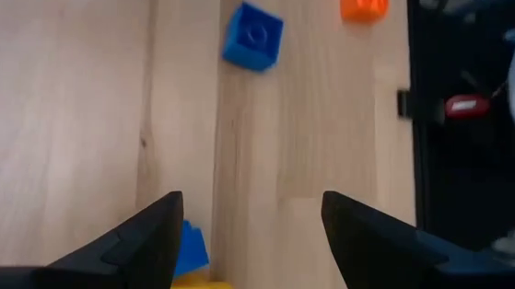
Of the orange cube located at (364, 0) and the small blue plastic brick located at (255, 28), the manipulator's fingertips sit nearer to the small blue plastic brick.
